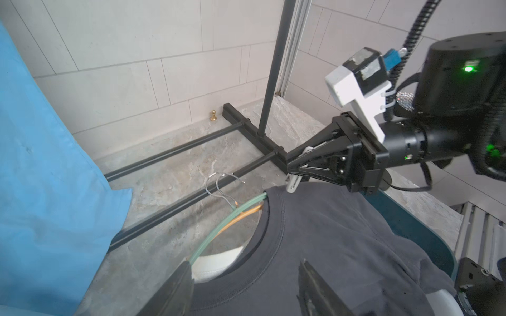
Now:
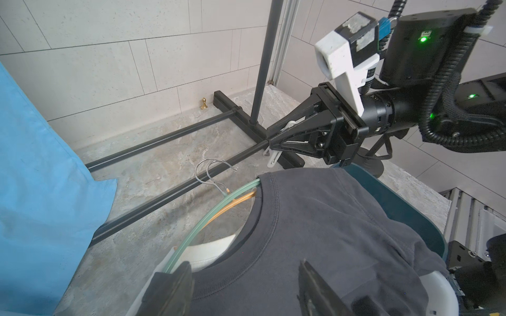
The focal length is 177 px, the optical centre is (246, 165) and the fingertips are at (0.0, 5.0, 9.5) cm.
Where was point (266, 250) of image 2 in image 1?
[272, 263]
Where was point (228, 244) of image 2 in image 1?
[236, 255]
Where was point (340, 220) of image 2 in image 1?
[344, 235]
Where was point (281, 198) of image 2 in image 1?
[287, 211]
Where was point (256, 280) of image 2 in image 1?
[262, 292]
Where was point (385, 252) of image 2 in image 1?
[390, 268]
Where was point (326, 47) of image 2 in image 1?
[332, 78]
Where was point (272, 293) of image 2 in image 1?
[277, 305]
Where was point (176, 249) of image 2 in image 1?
[187, 259]
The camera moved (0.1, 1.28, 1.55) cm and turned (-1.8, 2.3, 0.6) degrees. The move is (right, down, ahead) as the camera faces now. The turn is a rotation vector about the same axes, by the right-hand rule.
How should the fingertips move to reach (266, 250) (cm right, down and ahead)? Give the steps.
In image 1: (272, 263)
Lens distortion: small
With the camera's turn undone = (272, 263) rotated by (1.8, -2.3, -0.6) degrees = (265, 255)
Parallax in y = 255 - 250 = 5 px, too small to triangulate
Estimated depth ≈ 21.5 cm
Right of the camera ≈ 2.5 cm
Down from the camera ≈ 9.7 cm
Offset = (right, down, depth) - fingertips = (2.5, 9.7, 21.5) - (0.0, 5.0, 9.5) = (2.5, 4.7, 12.0) cm
Would closing now pinch that exact spot? no
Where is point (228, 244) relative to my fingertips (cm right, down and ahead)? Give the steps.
In image 1: (236, 255)
Lens distortion: small
With the camera's turn undone = (236, 255) rotated by (1.8, -2.3, -0.6) degrees = (230, 248)
Parallax in y = 248 - 244 = 4 px, too small to triangulate
Estimated depth ≈ 21.9 cm
Right of the camera ≈ -2.2 cm
Down from the camera ≈ 9.1 cm
Offset = (right, down, depth) - fingertips = (-2.2, 9.1, 21.9) - (0.0, 5.0, 9.5) = (-2.2, 4.1, 12.4) cm
Would closing now pinch that exact spot? no
